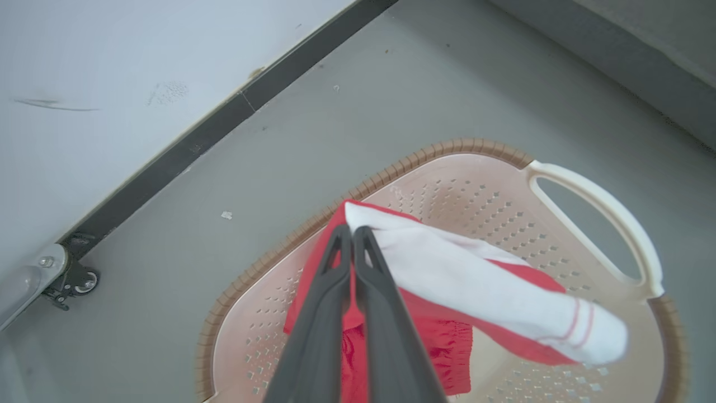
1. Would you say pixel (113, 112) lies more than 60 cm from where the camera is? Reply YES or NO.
NO
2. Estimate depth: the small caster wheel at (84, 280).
33.0 cm
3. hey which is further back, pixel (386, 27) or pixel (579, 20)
Pixel (386, 27)
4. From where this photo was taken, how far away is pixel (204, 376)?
17.9 cm
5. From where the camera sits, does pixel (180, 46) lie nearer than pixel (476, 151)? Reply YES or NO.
NO
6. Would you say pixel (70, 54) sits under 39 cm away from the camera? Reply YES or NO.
YES
